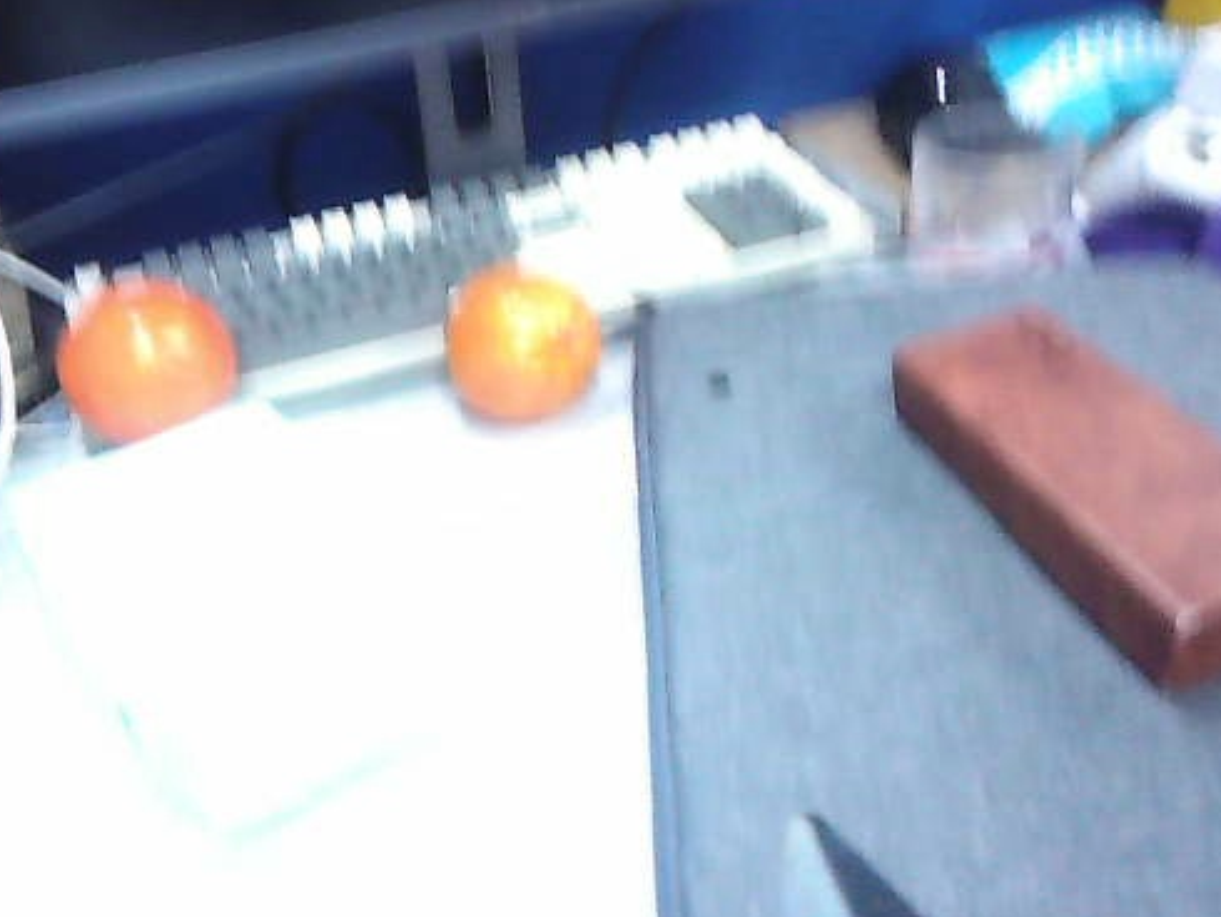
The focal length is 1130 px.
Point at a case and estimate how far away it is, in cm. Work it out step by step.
Pixel: (1075, 484)
Edges: (1025, 550), (1174, 406)
Size in pixels = √((1174 - 1025)² + (550 - 406)²) = 207 px
Real size ≈ 7.1 cm
Depth = focal length × real size / size in pixels = 1130 × 7.1 / 207 = 38.8 cm
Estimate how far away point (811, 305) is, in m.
0.549
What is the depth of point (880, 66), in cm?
79.9
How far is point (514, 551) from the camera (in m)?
0.473
